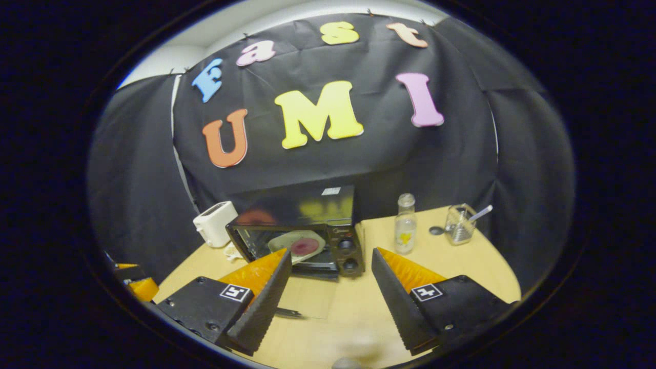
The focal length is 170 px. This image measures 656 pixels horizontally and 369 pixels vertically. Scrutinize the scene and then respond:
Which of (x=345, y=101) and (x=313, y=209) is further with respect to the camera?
(x=345, y=101)

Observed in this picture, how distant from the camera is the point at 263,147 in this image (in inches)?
28.13

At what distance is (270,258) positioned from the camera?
0.410ft

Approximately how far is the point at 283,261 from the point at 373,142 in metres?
0.637

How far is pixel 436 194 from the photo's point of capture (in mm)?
657

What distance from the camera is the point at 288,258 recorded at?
13.8cm

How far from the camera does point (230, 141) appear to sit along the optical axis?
724mm

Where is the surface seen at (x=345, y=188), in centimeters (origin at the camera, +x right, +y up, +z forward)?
(5.2, 0.3, 48.3)

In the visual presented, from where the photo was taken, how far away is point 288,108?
0.645 metres

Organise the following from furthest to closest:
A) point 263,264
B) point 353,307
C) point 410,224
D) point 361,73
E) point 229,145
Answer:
point 229,145 → point 361,73 → point 410,224 → point 353,307 → point 263,264

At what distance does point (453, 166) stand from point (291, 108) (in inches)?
31.81

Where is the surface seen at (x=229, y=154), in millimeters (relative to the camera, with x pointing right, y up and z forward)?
(-529, 211, 749)

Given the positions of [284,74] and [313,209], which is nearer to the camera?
[313,209]

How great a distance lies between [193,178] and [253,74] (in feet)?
2.820

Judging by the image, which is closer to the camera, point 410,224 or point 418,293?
point 418,293

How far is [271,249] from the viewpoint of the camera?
45.1cm

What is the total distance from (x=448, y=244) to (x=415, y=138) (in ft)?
1.616

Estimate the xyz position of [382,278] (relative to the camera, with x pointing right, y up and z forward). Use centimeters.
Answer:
(4.3, -8.0, 10.7)

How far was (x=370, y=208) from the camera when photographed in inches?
28.76

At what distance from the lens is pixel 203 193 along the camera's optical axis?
34.92 inches

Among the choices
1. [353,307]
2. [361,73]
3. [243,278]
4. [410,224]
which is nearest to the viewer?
[243,278]

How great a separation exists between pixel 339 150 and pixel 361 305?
2.051ft

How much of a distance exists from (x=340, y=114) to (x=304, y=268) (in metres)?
0.654
